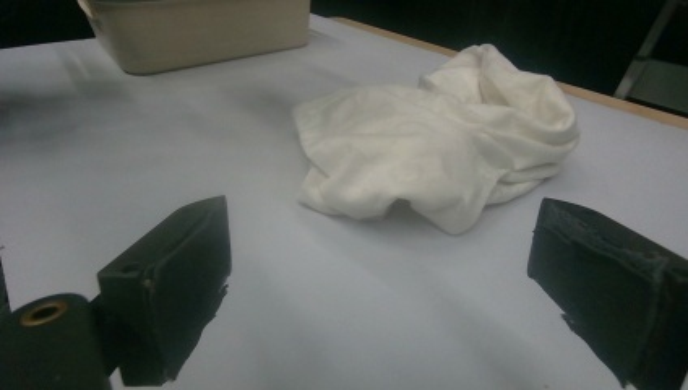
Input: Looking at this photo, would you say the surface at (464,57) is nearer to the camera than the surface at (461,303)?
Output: no
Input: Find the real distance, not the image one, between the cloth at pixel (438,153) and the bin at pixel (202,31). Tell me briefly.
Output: ~33.5 centimeters
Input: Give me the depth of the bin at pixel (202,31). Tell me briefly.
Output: It's roughly 39.7 centimeters from the lens.
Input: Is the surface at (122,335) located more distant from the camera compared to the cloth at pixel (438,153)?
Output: no
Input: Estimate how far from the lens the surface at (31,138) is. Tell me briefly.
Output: Approximately 28.5 centimeters.
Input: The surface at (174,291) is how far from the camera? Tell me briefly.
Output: Roughly 6.7 centimeters from the viewpoint.
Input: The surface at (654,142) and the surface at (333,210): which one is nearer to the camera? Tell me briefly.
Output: The surface at (333,210).
